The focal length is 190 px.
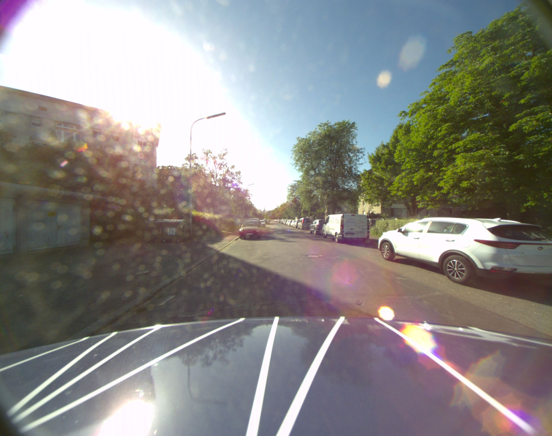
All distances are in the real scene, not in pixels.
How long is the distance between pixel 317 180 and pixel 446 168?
114ft

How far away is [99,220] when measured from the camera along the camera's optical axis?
1168cm

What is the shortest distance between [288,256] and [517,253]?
21.7 feet

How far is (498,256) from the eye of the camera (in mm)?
4057

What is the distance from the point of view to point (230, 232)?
2226cm

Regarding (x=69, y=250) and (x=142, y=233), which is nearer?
(x=69, y=250)

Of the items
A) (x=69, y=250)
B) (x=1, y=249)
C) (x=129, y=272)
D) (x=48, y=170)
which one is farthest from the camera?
(x=48, y=170)

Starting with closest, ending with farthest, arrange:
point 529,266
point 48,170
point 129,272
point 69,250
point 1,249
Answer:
point 529,266 < point 129,272 < point 1,249 < point 69,250 < point 48,170

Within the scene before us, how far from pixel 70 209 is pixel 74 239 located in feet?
5.46

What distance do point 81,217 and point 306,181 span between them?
111ft

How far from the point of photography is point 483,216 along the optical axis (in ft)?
56.7

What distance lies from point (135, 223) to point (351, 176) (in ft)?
112

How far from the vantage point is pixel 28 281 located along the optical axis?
17.0 ft

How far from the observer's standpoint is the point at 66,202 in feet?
33.2

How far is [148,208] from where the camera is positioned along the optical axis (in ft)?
55.2

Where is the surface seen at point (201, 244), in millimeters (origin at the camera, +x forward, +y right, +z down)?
(12693, -4963, 1571)

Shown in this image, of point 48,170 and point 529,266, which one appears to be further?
point 48,170

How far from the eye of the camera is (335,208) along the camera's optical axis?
3474cm

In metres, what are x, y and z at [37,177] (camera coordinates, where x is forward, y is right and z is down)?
(10.40, -12.84, -2.31)

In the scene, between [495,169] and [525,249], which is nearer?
[525,249]

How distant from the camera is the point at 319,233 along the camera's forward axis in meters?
18.6

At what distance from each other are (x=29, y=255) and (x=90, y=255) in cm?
248

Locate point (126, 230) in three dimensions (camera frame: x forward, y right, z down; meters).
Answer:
(11.77, -9.16, 0.63)
